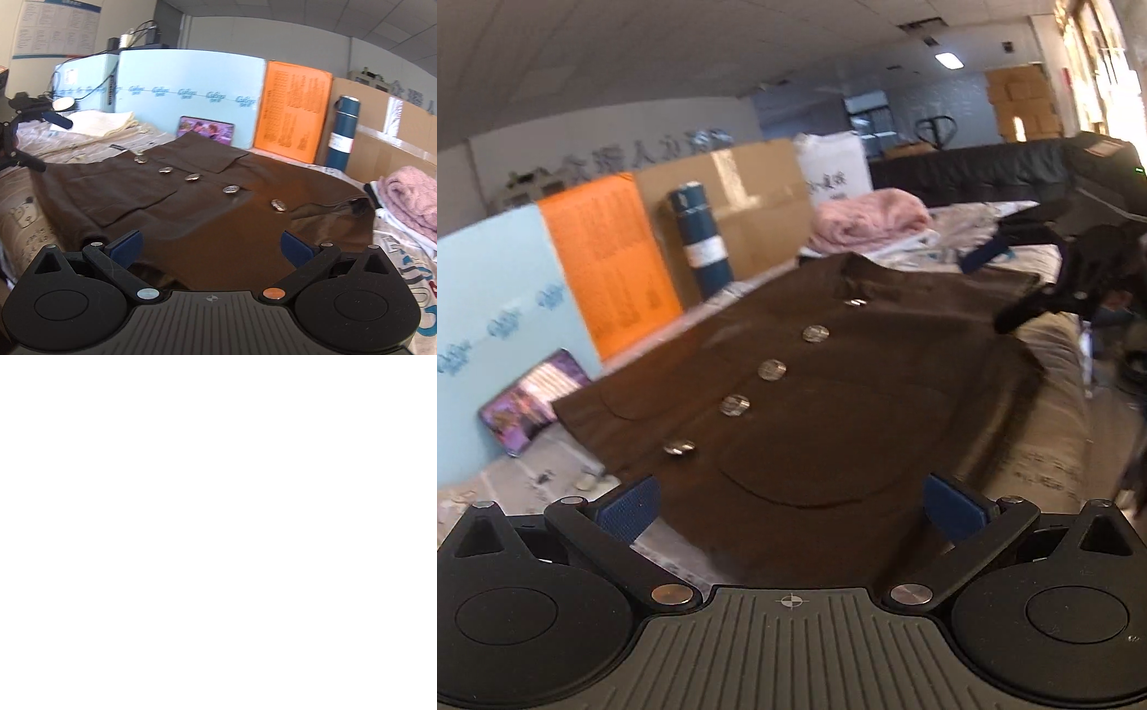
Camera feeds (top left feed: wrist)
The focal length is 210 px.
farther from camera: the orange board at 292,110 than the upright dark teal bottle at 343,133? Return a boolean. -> True
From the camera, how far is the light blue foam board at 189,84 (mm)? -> 593 mm
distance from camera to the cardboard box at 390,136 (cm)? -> 46.4 cm
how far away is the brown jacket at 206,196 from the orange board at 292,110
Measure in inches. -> 17.7 in
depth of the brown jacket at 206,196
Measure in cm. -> 28.9 cm
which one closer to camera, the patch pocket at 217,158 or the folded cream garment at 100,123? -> The patch pocket
